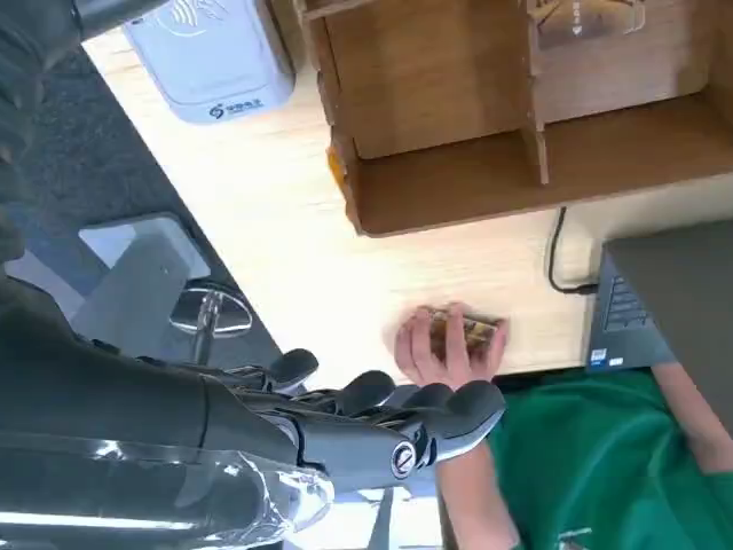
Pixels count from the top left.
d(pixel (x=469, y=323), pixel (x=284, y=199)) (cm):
26.2
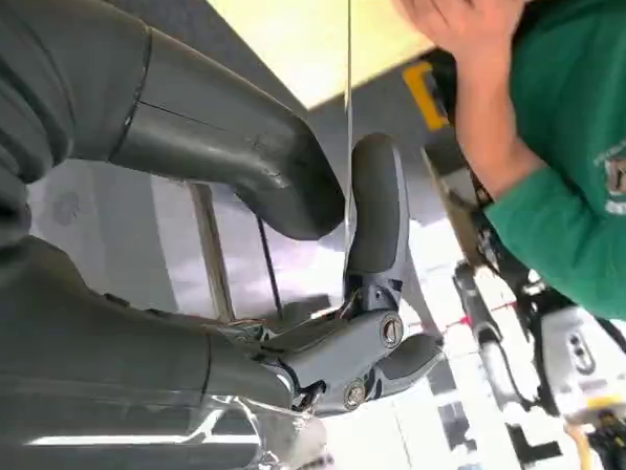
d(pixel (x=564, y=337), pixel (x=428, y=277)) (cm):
200.5
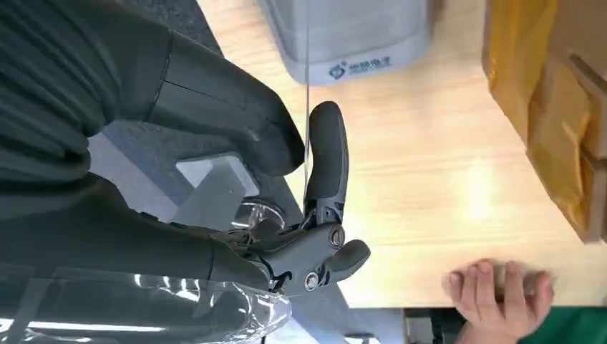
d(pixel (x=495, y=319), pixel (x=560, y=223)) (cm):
15.1
